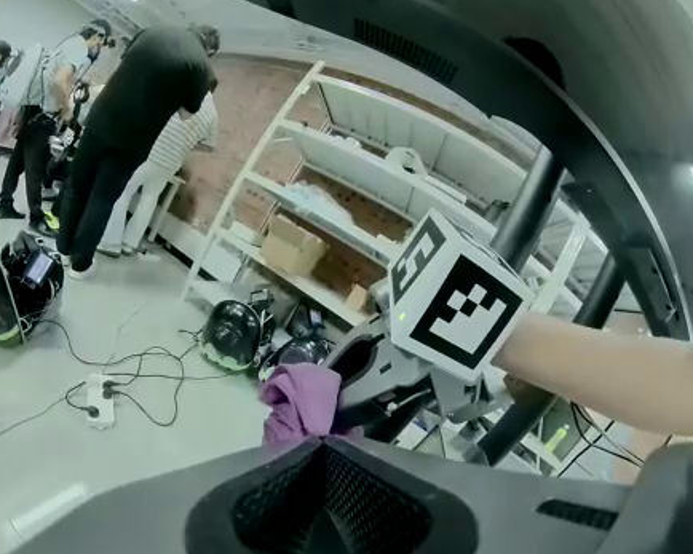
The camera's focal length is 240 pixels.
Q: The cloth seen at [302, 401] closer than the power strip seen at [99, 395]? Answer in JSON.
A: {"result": true}
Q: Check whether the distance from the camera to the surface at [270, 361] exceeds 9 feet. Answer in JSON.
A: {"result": false}
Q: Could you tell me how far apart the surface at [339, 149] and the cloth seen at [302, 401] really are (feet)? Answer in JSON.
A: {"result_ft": 5}
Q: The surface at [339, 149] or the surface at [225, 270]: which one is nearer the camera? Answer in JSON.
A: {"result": "surface at [339, 149]"}
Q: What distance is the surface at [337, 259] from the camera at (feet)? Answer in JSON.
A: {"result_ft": 7}
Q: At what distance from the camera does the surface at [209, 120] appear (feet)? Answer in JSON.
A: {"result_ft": 5}
